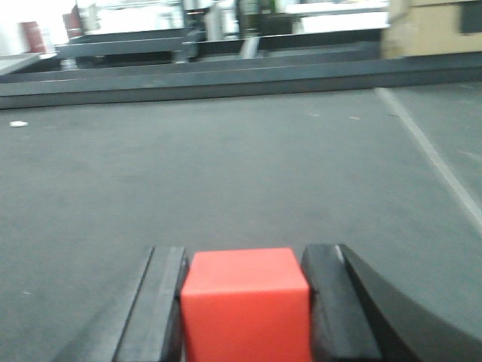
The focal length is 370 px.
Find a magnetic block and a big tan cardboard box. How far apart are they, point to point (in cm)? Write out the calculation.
Magnetic block: pixel (245, 298), depth: about 9.4 cm
Big tan cardboard box: pixel (424, 28), depth: about 93.4 cm
Offset in the image plane: about 59.5 cm
Depth offset = 93.4 - 9.4 = 84.0 cm
Total distance = sqrt(offset in the image plane^2 + depth offset^2) = sqrt(59.5^2 + 84.0^2) = 102.9 cm
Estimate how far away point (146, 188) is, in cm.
68.7
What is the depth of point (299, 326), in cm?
9.4
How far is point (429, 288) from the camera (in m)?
0.428
